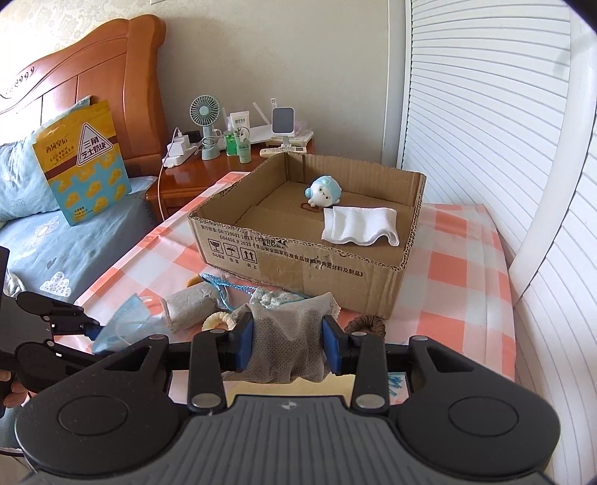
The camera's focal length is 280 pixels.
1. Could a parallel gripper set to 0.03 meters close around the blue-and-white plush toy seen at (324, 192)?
no
